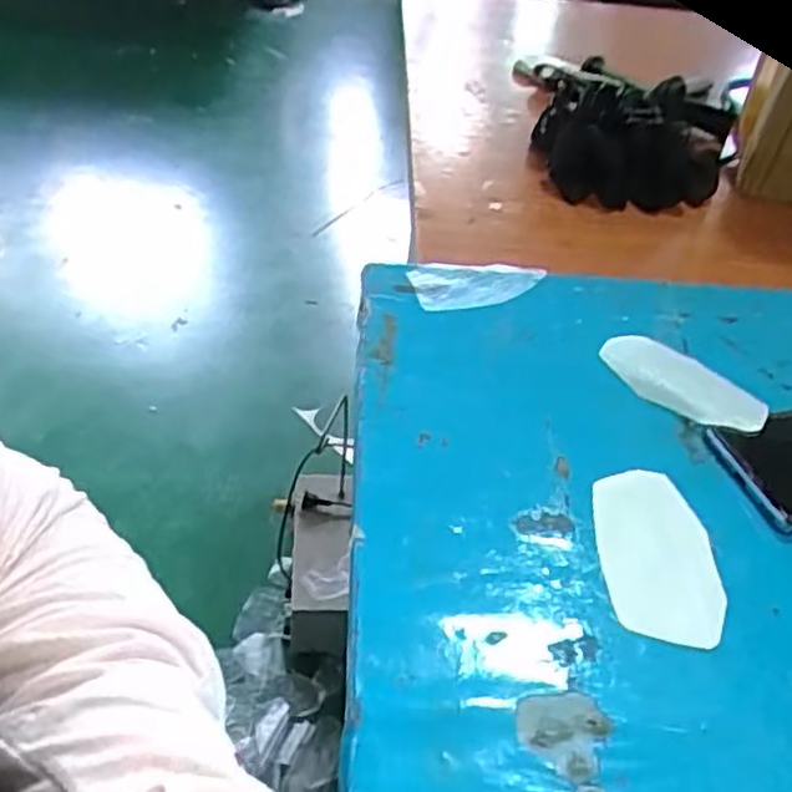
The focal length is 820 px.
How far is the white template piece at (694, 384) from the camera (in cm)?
47.5
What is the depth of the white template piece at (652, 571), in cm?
38.3
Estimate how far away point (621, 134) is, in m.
0.66
